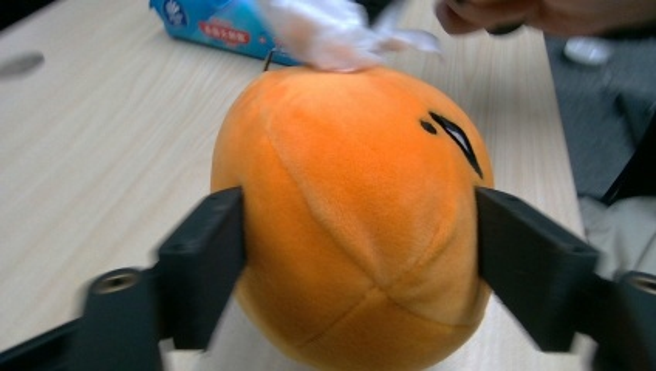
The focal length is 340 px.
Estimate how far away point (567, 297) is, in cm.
6.6
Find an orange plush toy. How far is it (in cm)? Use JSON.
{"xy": [351, 153], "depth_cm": 8.0}
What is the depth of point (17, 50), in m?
0.370
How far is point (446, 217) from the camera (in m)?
0.081
